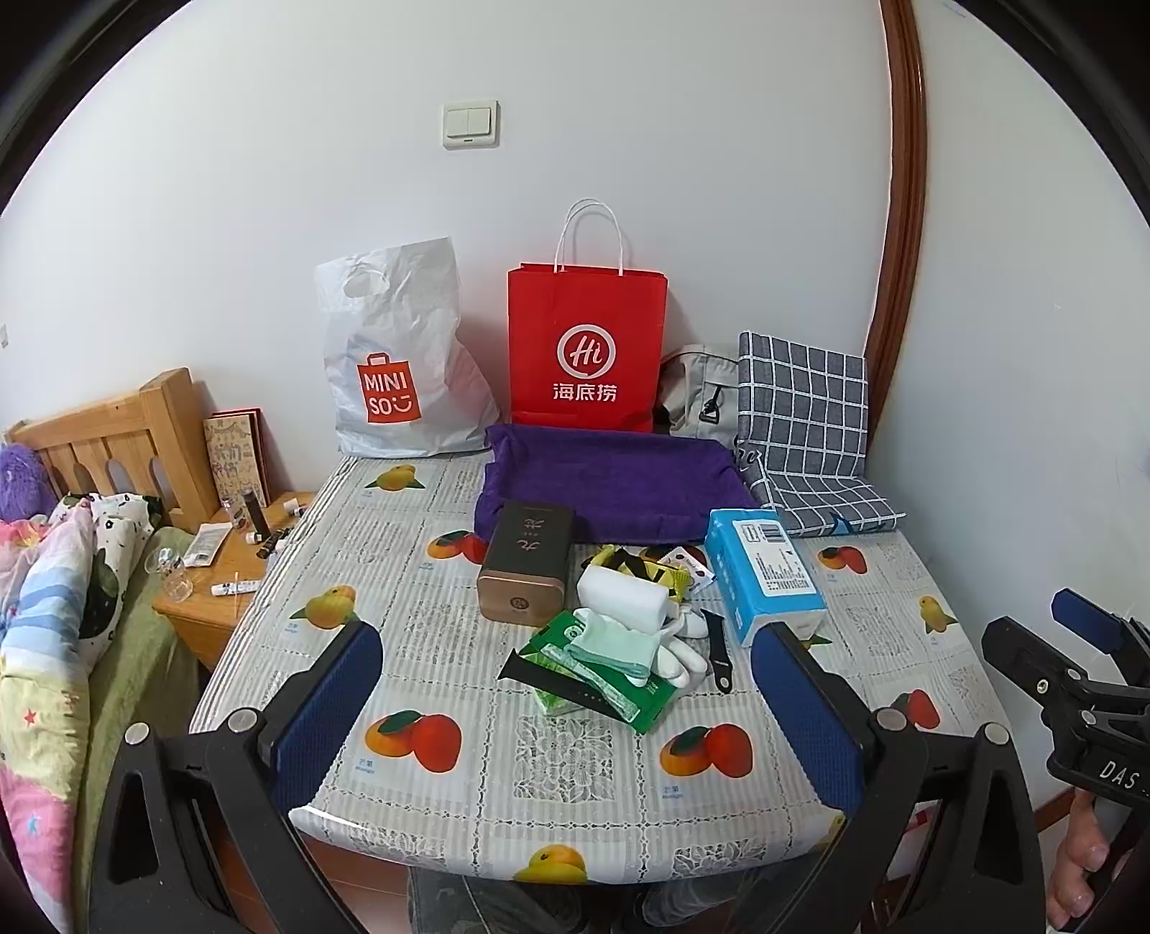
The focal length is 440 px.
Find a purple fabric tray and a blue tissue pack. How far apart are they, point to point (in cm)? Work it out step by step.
Purple fabric tray: at (632, 488), depth ≈ 61.3 cm
Blue tissue pack: at (760, 572), depth ≈ 41.3 cm
Difference in the image plane ≈ 13.7 cm
Depth difference = 61.3 - 41.3 = 20.0 cm
Distance = √(difference in the image plane² + depth difference²) = √(13.7² + 20.0²) = 24.2 cm
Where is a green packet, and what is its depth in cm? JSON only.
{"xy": [640, 705], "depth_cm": 33.1}
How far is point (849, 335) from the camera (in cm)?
72.4
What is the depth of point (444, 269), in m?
0.491
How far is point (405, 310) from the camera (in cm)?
50.0
